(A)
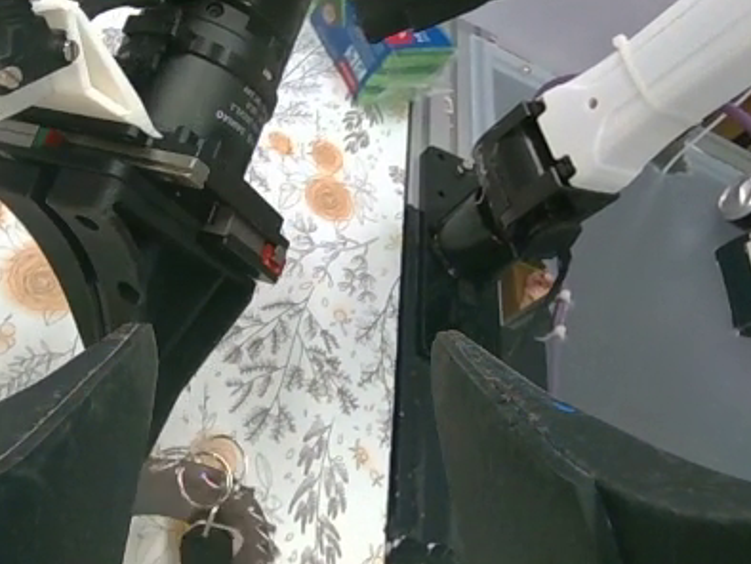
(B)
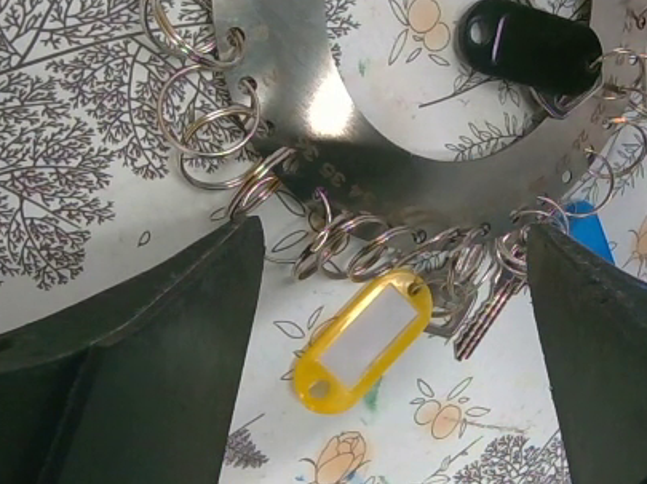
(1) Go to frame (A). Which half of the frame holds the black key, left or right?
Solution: Left.
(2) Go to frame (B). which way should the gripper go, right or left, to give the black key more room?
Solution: Left.
